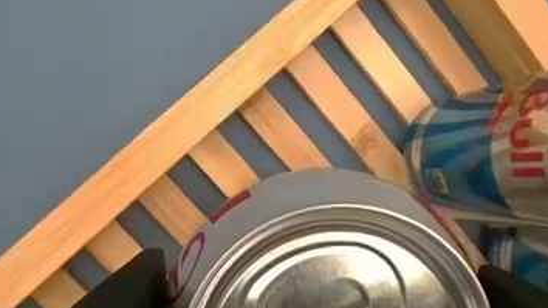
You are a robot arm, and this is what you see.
closer one? pixel column 537, row 260 / pixel column 458, row 293
Pixel column 458, row 293.
closer one? pixel column 434, row 265 / pixel column 288, row 98
Pixel column 434, row 265.
Determine whether pixel column 33, row 251 is positioned at a distance of less than 9 cm from the camera.
No.
So how far away from us is pixel column 19, row 161 in this picture?
21.1 cm.
Kindly provide the distance between pixel column 537, row 260 and pixel column 33, row 251.
19.7 cm.
Say how far pixel column 19, row 161 is from pixel column 458, row 293.
18.2 cm.
From pixel column 434, row 265, how far is pixel column 288, row 98?
13.3 cm.
